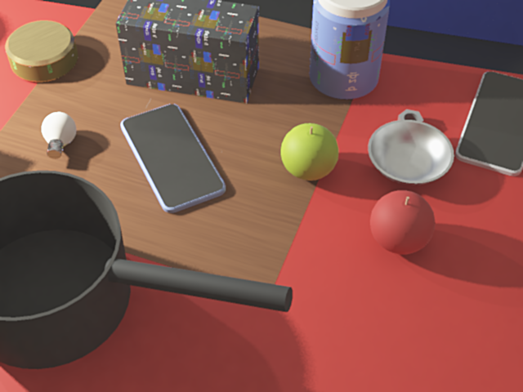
The phone at (495, 126) has a depth from the camera of 964 millimeters.
The can at (42, 51) has a depth from the camera of 1006 millimeters.
The camera sees the bowl at (410, 152) at a depth of 943 millimeters.
